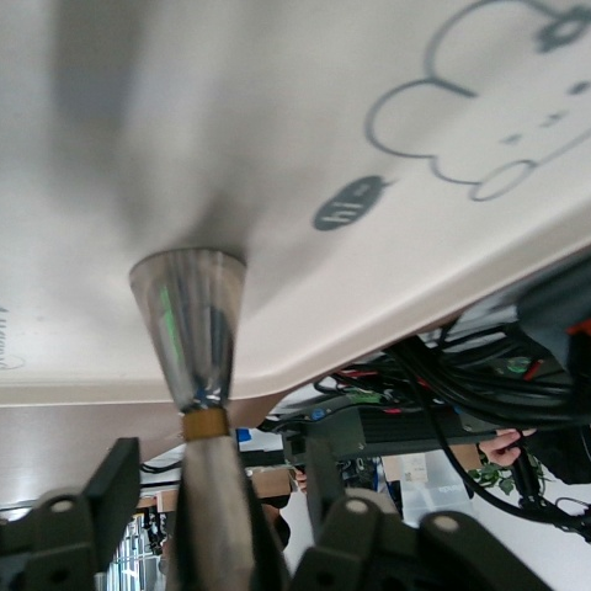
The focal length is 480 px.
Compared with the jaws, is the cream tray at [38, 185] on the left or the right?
Left
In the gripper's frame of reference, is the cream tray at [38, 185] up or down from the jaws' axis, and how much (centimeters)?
9.4 centimeters up
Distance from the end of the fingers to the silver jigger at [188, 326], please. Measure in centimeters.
About 5.7 centimeters
